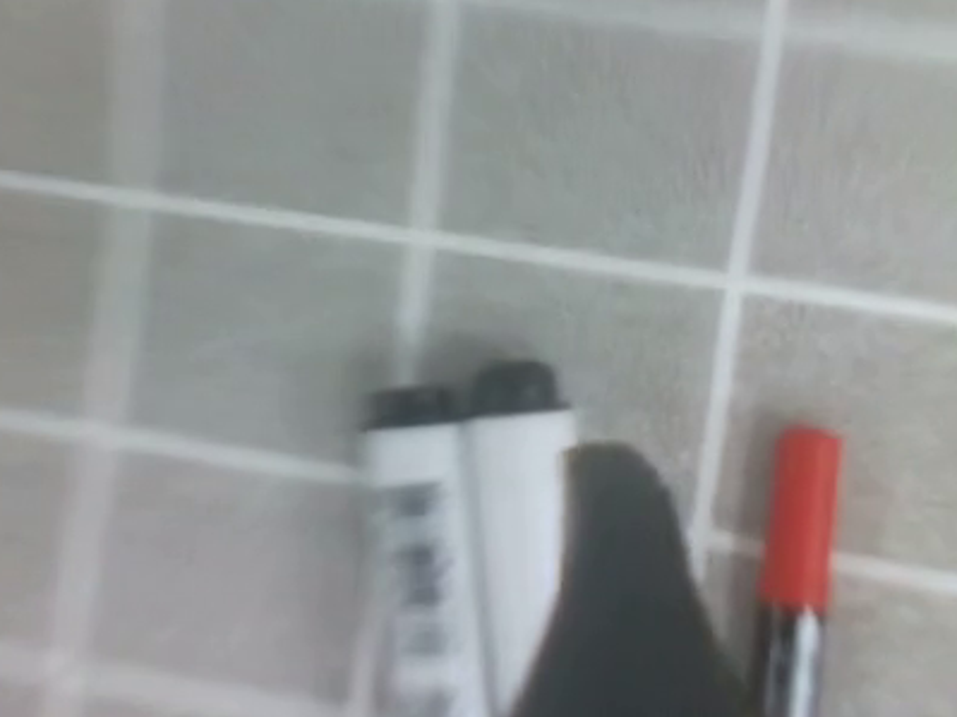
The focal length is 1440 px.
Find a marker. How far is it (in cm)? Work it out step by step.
Position in the image: (799, 540)
Opposite edges: (758, 589), (827, 596)
Span in the image = √((827 − 758)² + (596 − 589)²) = 69 px
Actual span ≈ 1.0 cm
Distance from the camera = focal length × actual span / span in the image = 1440 × 1.0 / 69 = 20.9 cm
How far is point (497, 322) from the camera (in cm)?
23.6
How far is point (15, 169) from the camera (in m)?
0.250
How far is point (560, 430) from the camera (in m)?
0.224
